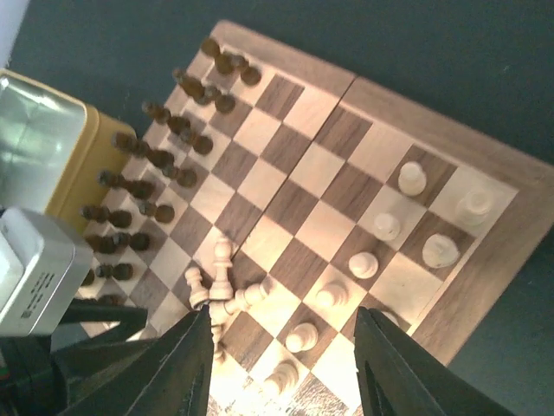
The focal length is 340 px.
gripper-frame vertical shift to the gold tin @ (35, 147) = 3.9 centimeters down
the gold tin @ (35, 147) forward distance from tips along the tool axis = 31.9 centimeters
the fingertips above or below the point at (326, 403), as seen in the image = above
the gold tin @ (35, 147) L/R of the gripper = left
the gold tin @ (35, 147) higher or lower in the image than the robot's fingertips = higher
